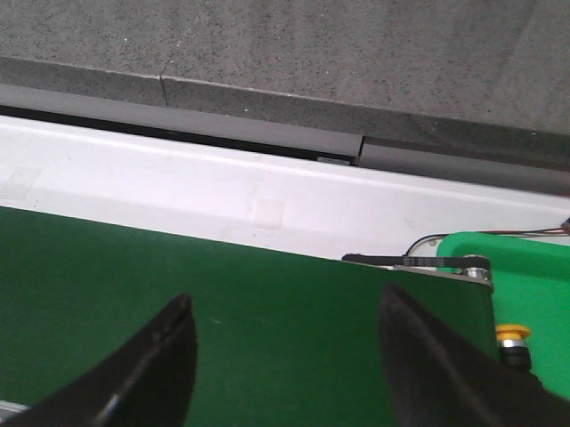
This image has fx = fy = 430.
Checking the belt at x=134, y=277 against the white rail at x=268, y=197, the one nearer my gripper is the belt.
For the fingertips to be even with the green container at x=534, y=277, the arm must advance two hundred sixty-one millimetres.
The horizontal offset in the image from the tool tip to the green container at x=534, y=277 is two hundred thirty-four millimetres to the right.
